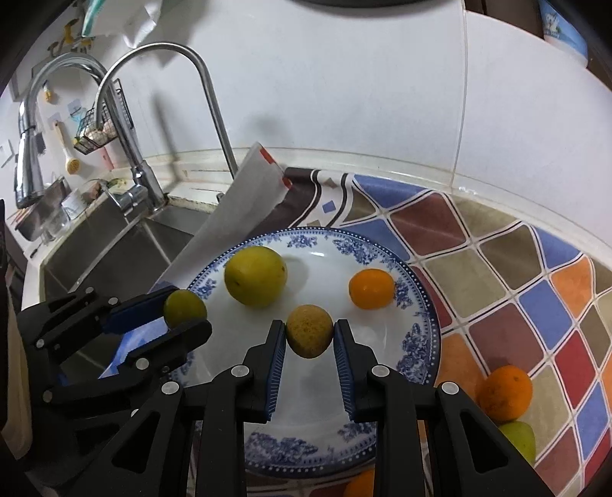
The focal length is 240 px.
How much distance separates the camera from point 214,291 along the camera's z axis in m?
0.205

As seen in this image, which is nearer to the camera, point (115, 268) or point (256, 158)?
point (256, 158)

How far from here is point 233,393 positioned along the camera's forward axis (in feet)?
0.213

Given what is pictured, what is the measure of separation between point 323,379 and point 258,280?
0.084m

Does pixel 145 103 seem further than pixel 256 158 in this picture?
Yes

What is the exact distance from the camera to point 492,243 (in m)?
0.197

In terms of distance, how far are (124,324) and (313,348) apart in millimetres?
116

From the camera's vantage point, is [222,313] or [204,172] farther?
[204,172]

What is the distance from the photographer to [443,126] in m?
0.178

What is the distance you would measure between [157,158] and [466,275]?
2.060ft

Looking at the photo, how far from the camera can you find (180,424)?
0.052 metres

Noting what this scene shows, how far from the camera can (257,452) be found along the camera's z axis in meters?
0.109

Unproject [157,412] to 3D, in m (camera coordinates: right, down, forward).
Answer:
(-0.048, 0.047, 0.051)

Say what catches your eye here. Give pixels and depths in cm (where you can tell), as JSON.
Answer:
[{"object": "wire rack", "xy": [96, 133]}, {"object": "patterned mat", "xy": [516, 275]}, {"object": "steel sink", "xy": [114, 260], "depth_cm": 31.8}, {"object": "white tiled wall", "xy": [344, 95], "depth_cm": 20.4}]

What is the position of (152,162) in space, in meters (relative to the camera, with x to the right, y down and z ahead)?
(-0.398, -0.253, 0.459)

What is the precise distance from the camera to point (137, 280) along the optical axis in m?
0.277

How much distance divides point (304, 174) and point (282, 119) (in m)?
0.081

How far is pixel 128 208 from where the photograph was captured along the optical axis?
1.089 ft
